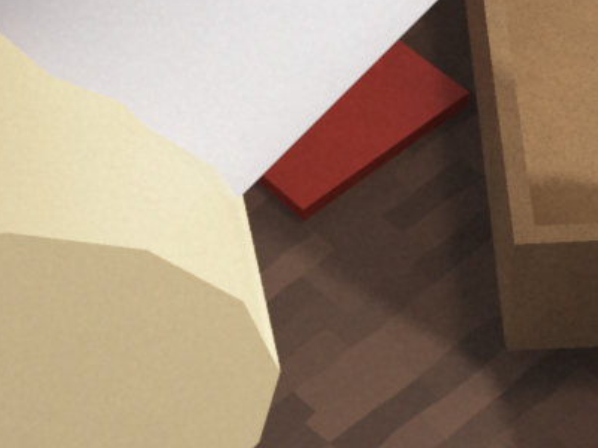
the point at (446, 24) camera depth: 88 cm
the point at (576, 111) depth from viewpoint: 84 cm
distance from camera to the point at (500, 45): 77 cm
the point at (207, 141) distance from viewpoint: 24 cm
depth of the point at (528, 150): 82 cm
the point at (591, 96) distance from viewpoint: 84 cm
